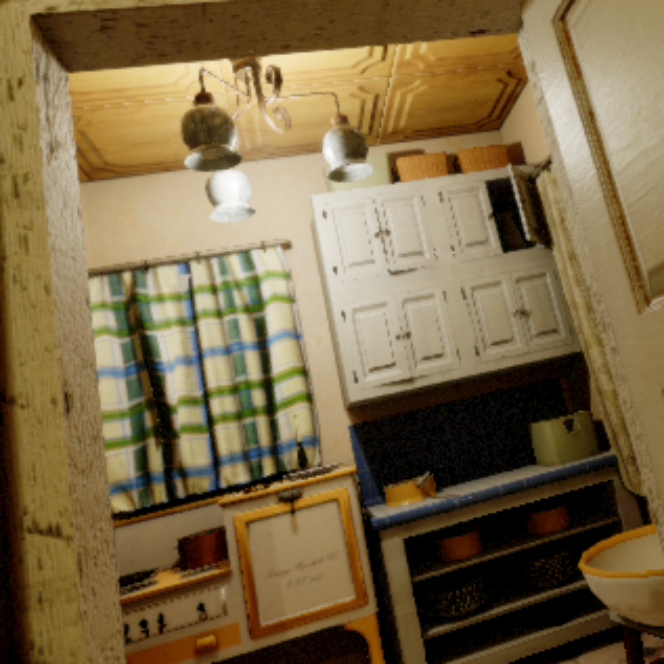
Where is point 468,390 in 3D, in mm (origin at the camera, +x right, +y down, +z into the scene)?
(815, 338, 3956)

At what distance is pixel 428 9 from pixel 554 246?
86.5 inches

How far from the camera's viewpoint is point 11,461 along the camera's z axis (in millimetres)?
1263

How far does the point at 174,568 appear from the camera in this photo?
12.2 feet

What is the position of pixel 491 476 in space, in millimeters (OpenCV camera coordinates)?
(897, 791, 3752)

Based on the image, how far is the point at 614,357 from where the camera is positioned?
1.49m

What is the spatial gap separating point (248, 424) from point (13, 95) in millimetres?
2635

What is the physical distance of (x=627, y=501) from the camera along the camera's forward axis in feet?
10.7

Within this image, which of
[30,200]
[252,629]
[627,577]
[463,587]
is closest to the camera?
[30,200]

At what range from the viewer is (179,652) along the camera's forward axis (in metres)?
3.14

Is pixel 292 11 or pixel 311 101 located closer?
pixel 292 11

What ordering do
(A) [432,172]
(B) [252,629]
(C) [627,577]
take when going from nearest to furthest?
(C) [627,577]
(B) [252,629]
(A) [432,172]

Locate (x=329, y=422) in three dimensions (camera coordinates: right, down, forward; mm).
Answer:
(15, 485, 3919)

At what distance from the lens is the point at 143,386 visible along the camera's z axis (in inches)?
154

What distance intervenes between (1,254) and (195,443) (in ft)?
8.54

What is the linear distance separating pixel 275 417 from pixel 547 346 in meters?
1.52

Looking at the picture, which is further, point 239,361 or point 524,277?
point 239,361

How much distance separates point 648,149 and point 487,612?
8.79ft

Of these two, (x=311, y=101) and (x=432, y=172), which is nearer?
(x=311, y=101)

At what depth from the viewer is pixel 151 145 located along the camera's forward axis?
3773 millimetres

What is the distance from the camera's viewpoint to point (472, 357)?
3.51 metres

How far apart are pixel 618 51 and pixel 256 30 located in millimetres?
827

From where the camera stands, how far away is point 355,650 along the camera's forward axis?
3.74 metres
